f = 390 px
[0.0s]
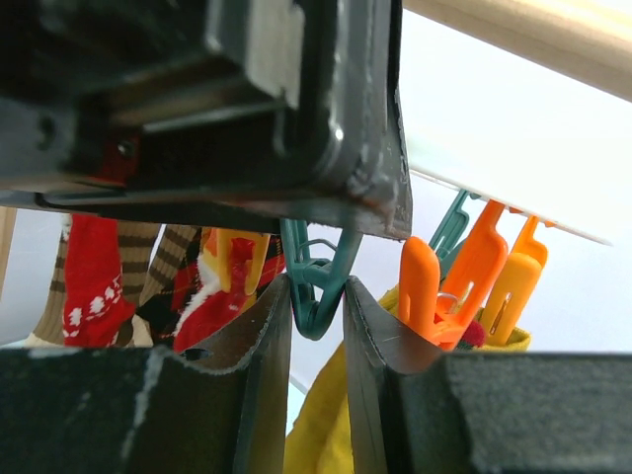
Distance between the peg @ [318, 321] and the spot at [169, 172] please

8.8 centimetres

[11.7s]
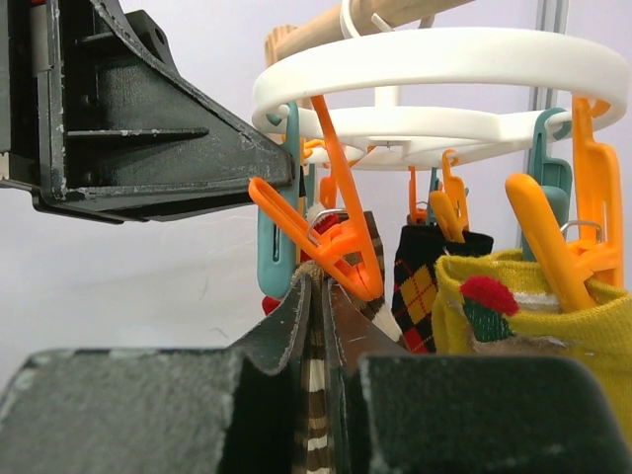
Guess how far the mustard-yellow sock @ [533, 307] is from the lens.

13.2 centimetres

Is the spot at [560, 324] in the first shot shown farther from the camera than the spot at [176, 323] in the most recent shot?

no

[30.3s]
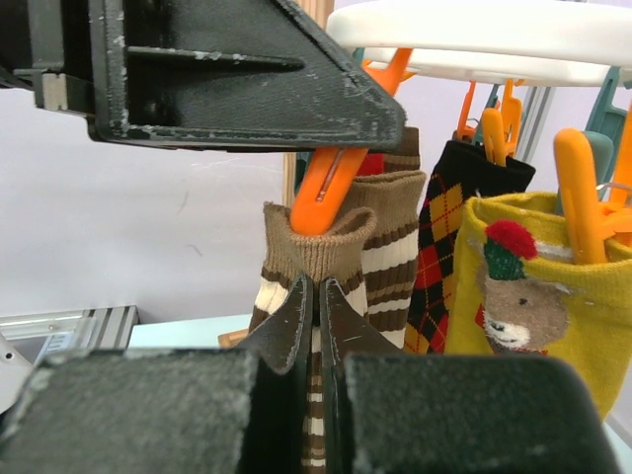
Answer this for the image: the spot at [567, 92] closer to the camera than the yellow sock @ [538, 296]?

no

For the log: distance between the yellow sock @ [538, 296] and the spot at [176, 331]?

64.1 centimetres

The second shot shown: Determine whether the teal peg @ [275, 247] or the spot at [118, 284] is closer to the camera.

the teal peg @ [275, 247]

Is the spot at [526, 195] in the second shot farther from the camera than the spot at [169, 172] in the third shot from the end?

yes

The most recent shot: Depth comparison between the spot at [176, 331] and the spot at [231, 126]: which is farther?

the spot at [176, 331]

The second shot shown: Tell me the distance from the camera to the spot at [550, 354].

12.9 centimetres

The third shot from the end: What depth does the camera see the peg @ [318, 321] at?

13.7 centimetres

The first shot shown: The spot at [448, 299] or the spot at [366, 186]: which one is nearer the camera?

the spot at [366, 186]

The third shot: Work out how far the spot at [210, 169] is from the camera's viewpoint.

62.8 centimetres

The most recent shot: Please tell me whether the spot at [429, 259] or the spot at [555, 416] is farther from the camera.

the spot at [429, 259]

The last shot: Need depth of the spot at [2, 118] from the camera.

53.6 centimetres

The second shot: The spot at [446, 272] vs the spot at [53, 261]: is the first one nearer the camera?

yes

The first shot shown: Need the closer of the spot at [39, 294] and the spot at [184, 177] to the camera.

the spot at [184, 177]

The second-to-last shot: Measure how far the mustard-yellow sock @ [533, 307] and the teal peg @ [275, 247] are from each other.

9.5 centimetres

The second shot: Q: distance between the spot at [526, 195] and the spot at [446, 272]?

4.6 centimetres

